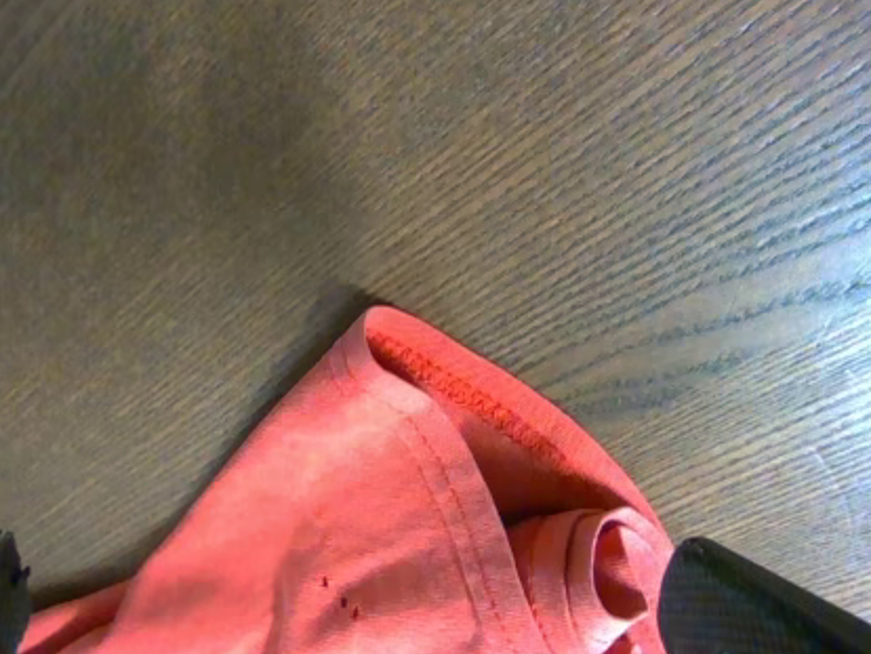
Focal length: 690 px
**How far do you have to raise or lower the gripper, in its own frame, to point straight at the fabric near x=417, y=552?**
0.061 meters down

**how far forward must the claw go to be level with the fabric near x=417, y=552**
0.068 meters

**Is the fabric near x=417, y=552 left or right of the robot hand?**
right

